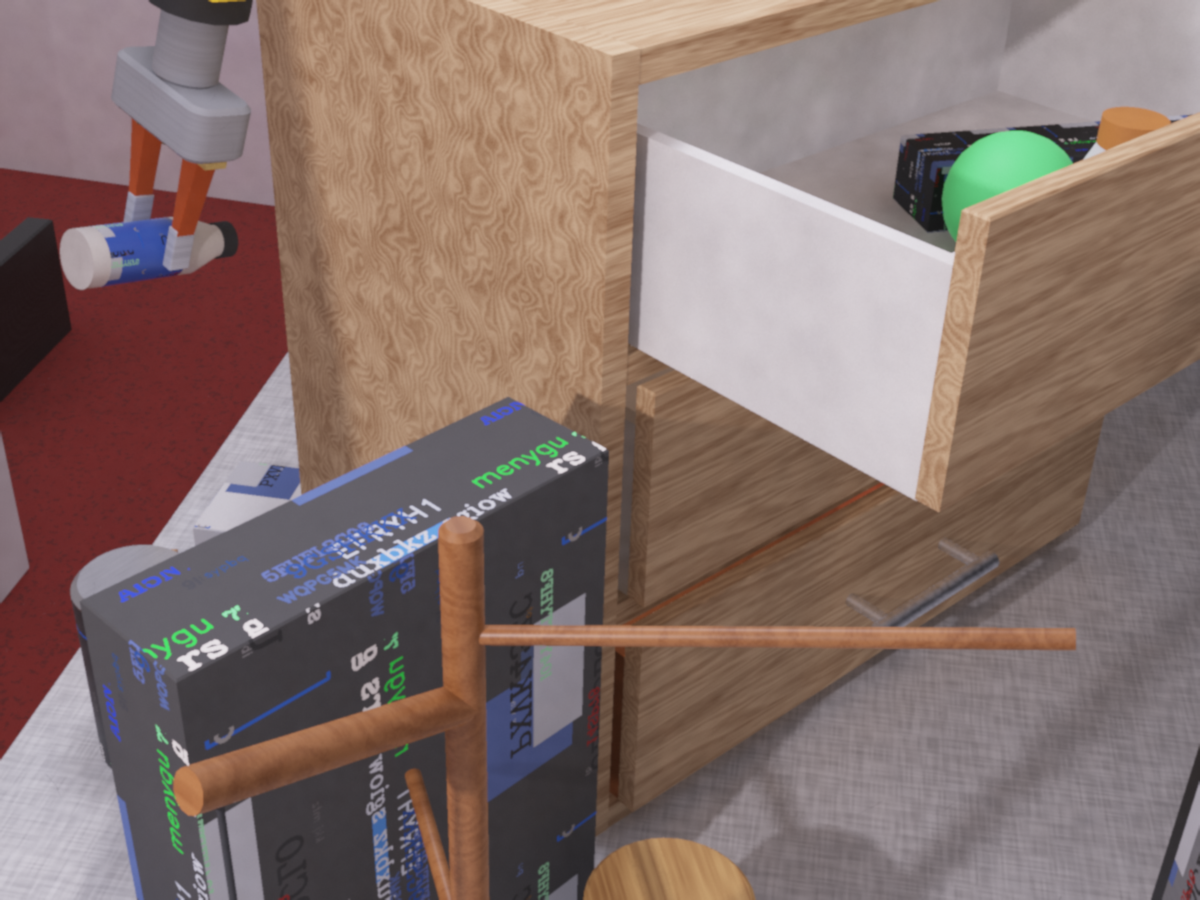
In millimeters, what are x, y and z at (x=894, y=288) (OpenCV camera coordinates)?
(109, -60, 576)

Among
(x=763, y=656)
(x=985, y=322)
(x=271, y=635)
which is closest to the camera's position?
(x=271, y=635)

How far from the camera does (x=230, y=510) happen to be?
3.446ft

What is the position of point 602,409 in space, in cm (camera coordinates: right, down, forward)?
(0.1, -1.8, 69.9)

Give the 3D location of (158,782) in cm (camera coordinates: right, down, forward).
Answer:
(-15.4, 11.6, 54.1)

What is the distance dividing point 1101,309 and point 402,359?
0.363m

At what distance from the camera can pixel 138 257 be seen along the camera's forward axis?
120.3 cm

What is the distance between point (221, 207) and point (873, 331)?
3.311m

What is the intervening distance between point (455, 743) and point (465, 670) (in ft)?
0.094

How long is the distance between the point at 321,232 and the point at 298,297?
5.9 centimetres

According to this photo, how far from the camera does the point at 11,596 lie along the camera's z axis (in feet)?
7.955

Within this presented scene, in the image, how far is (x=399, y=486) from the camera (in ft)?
1.943

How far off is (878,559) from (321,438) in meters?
0.336

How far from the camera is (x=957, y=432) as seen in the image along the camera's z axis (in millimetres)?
578

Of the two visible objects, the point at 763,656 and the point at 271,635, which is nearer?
the point at 271,635

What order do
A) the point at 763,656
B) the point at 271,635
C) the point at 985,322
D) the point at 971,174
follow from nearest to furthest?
1. the point at 271,635
2. the point at 985,322
3. the point at 971,174
4. the point at 763,656

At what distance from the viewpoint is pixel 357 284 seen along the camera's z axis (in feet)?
2.705

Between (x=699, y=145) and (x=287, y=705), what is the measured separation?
0.419m

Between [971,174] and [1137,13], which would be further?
[1137,13]

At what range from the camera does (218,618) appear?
0.522 meters

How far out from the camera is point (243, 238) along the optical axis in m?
3.557

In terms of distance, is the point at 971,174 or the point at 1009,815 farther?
the point at 1009,815

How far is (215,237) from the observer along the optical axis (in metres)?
1.263
